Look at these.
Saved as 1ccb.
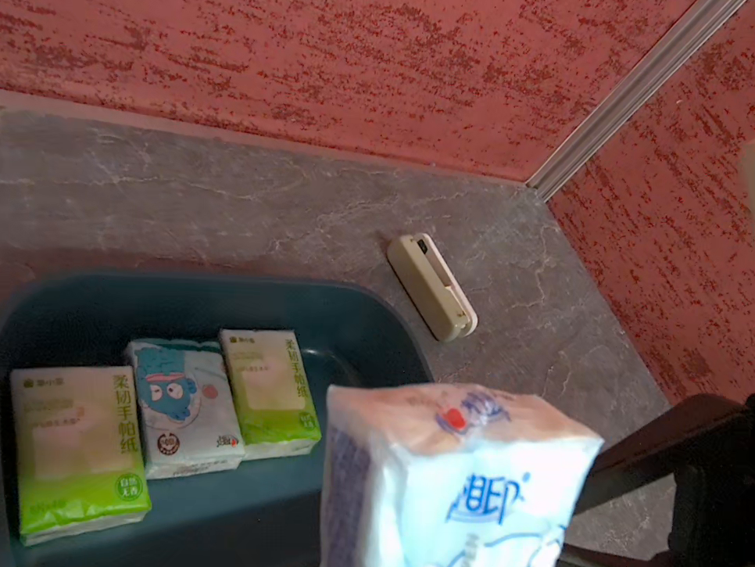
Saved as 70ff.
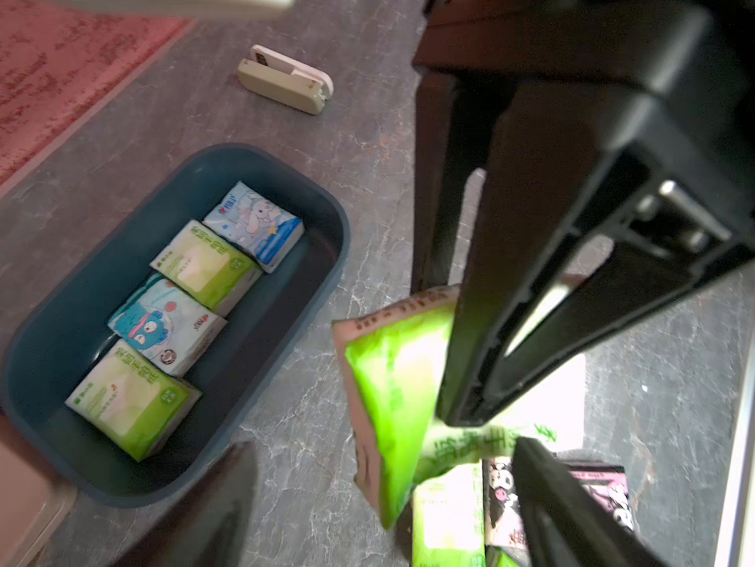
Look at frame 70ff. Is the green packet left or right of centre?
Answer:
Left.
